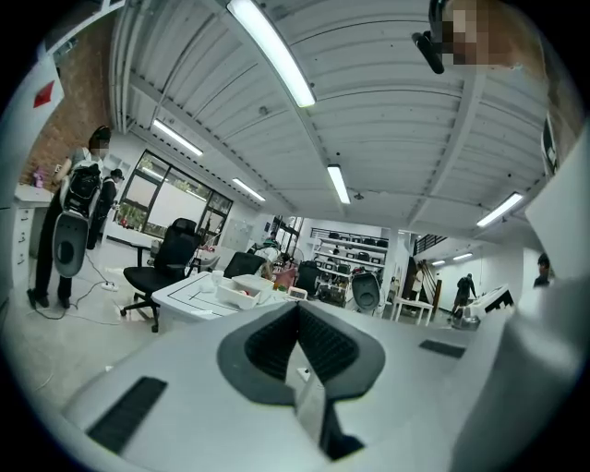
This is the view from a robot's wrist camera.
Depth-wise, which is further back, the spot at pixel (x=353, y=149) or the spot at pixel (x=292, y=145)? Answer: The spot at pixel (x=292, y=145), by depth.
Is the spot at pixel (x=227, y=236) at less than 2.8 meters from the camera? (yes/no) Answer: No
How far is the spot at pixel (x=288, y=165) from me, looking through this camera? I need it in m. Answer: 2.80 meters.
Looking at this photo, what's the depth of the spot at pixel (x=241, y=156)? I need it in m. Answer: Estimated at 2.81 meters.
